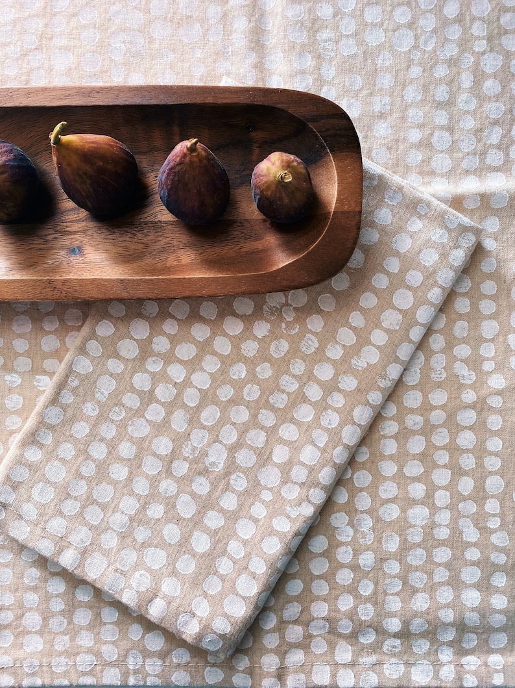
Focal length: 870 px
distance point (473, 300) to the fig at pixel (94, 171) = 23.5cm
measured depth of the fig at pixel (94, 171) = 47.4cm
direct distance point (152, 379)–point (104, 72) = 19.2cm
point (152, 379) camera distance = 52.0cm
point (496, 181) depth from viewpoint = 53.0cm
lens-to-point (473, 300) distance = 52.7cm
